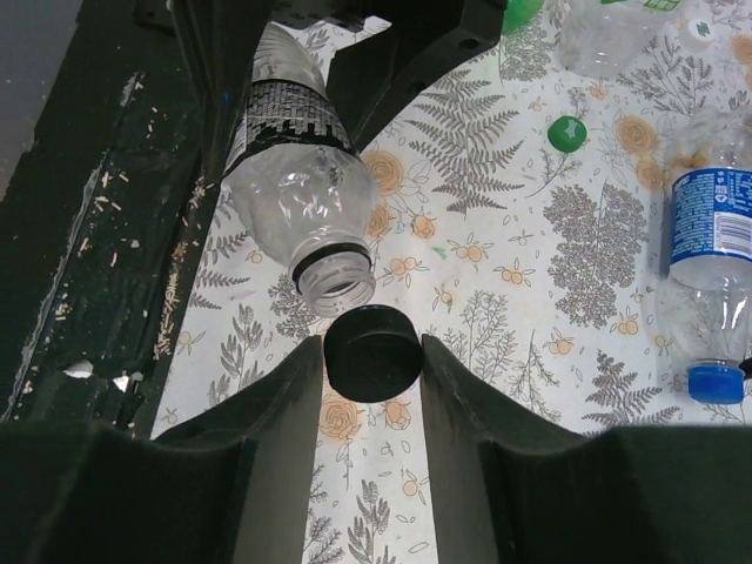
<question>Moving the blue-capped bottle at [706, 293] which way, right or left, would make it less off-centre in the picture?</question>
<answer>Left.</answer>
<question>If the arm adds an item to the left end of the row formed by the blue-capped bottle at [706, 293] and the green cap at [568, 132], which one does it go next to, the green cap at [568, 132] or the blue-capped bottle at [706, 293]?</question>
<answer>The green cap.</answer>
<question>If the blue-capped bottle at [706, 293] were moved to exactly where the black cap at [371, 346] is, would it look smaller in the photo?</question>
<answer>No.</answer>
<question>To pan the camera from the black cap at [371, 346] toward the green cap at [568, 132], which way should it not turn, left or right?</question>
<answer>Left.</answer>
<question>If pixels are streamed from the bottom row upward, does the green cap at [568, 132] arrive before the blue-capped bottle at [706, 293]?</question>
<answer>No.</answer>
<question>Suppose a cable pulls the black cap at [371, 346] and the blue-capped bottle at [706, 293] toward the lens at the same speed. Does the black cap at [371, 346] arrive first?</question>
<answer>Yes.</answer>
